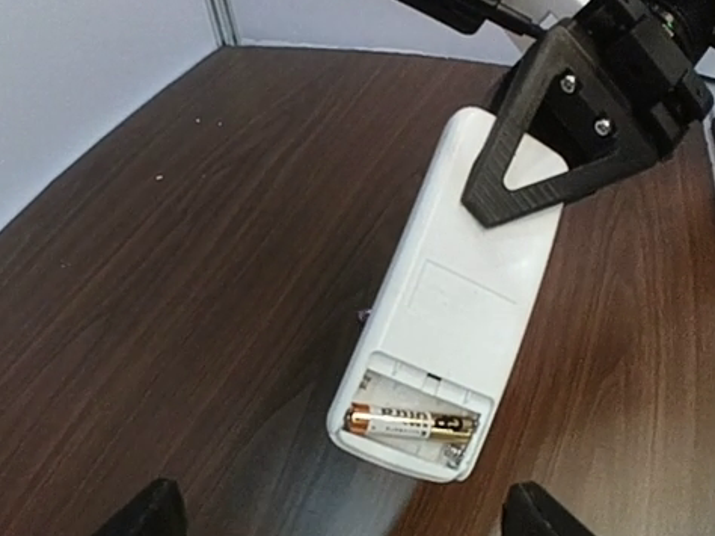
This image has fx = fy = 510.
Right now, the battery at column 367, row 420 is 66mm from the gripper tips.
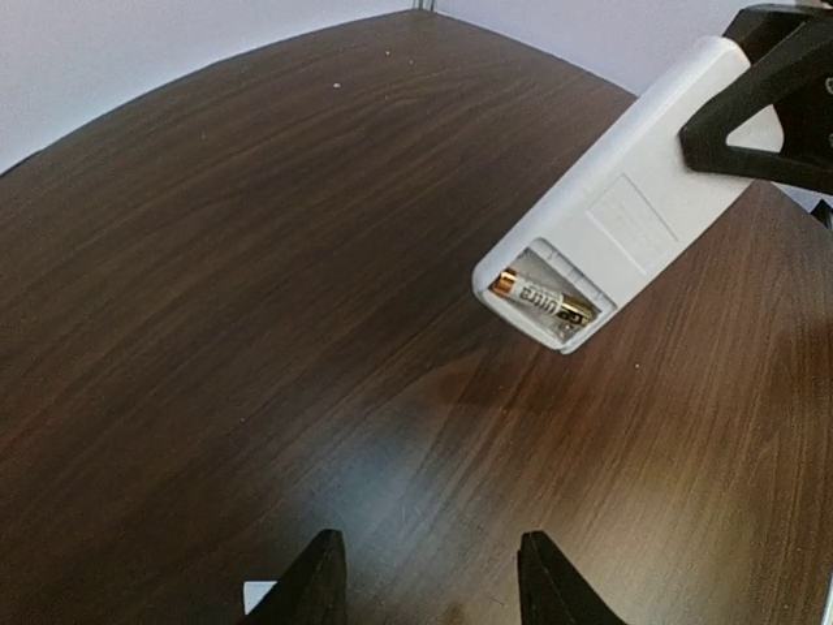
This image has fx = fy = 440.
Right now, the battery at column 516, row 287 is 94mm from the gripper tips.
